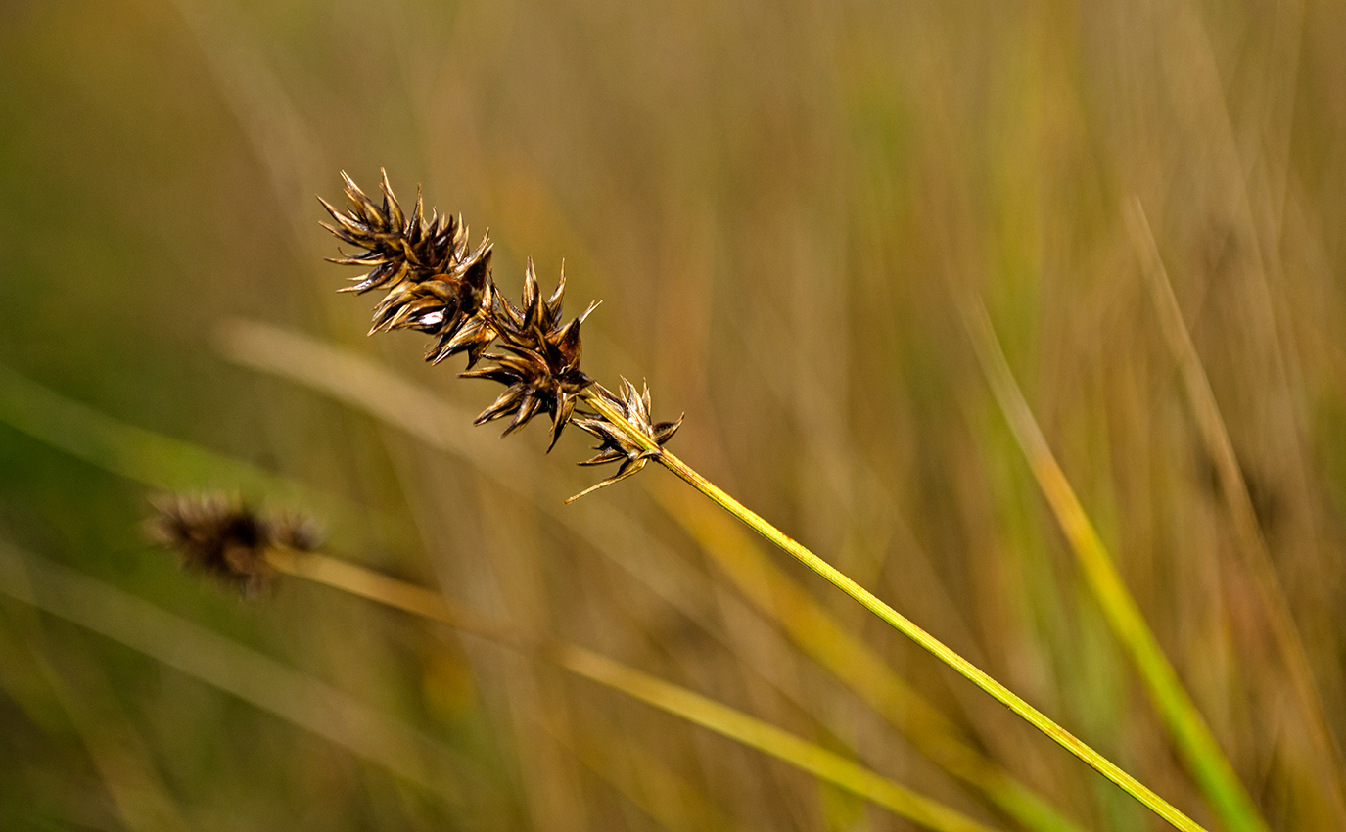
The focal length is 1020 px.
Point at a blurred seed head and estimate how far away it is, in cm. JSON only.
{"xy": [226, 537], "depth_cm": 12.0}
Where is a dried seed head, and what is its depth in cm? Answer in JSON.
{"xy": [485, 322], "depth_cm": 7.6}
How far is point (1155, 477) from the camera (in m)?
0.178
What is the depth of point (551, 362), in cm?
7.9
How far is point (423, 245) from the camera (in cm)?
7.6
